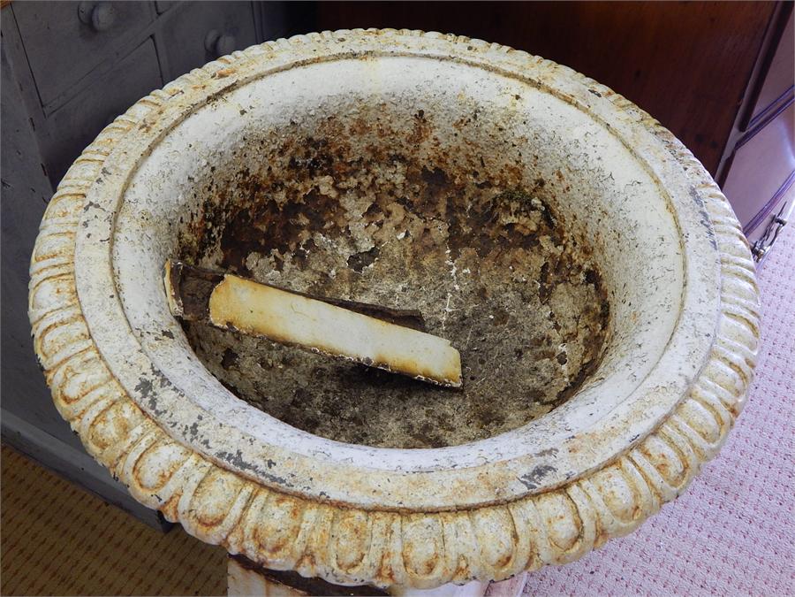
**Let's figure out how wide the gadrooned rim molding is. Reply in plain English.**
The breadth of the gadrooned rim molding is about 19.7 inches.

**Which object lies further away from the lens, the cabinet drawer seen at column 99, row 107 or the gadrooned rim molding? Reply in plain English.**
In terms of distance to the camera, between the cabinet drawer seen at column 99, row 107 and the gadrooned rim molding the larger belongs to the cabinet drawer.

